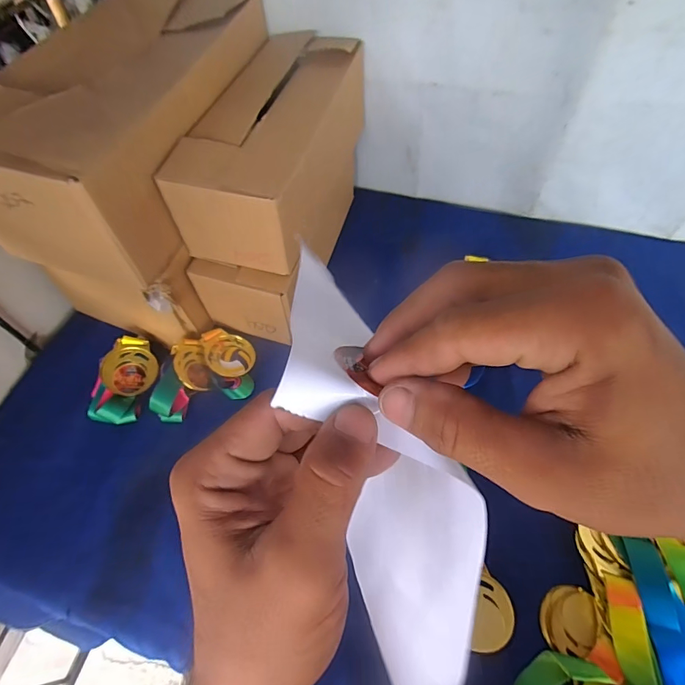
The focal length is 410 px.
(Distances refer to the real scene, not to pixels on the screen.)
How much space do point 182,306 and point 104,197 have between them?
173mm

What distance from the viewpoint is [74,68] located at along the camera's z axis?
0.439 metres

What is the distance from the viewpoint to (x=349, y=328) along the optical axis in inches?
7.42

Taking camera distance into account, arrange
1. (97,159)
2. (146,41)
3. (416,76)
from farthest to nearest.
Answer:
(416,76) > (146,41) > (97,159)

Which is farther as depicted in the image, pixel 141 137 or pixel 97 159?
pixel 141 137

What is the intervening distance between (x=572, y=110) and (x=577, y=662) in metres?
0.599

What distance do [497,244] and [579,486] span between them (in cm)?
57.3

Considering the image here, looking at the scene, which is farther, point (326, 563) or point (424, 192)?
point (424, 192)

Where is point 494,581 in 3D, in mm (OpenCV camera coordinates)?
(149, 235, 403)

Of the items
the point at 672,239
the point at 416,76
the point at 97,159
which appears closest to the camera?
the point at 97,159

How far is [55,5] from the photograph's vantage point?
0.665m

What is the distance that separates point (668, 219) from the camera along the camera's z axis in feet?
1.963

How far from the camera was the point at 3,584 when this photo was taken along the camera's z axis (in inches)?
16.17

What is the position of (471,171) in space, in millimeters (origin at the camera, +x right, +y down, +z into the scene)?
(198, -263, 632)

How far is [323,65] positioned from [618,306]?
19.10 inches

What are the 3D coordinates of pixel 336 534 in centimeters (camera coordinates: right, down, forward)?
(-0.2, 6.2, 13.3)

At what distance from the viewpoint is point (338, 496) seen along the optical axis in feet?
0.438

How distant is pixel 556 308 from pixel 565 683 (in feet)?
1.316

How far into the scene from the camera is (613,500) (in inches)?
4.73

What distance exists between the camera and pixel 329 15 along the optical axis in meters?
0.514

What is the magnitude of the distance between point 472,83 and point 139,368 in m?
0.560

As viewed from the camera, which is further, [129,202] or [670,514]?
[129,202]

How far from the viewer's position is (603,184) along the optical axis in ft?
1.911
